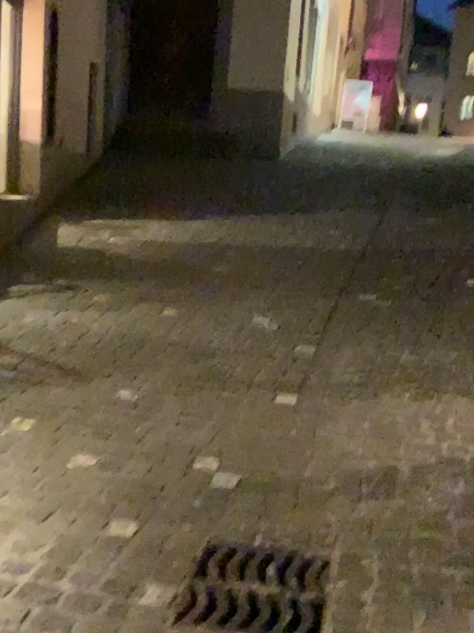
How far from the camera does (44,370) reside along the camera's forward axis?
418 centimetres

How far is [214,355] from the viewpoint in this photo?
14.9 ft

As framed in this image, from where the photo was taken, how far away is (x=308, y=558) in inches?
111

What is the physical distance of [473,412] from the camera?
391cm

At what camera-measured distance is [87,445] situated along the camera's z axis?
11.4 ft

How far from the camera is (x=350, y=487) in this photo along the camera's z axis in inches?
129

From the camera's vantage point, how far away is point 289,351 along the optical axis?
4.63m

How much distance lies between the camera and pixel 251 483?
10.8ft

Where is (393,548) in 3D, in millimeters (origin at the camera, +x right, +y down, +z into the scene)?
(450, 670, 2859)

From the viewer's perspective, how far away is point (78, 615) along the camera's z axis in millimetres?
2417
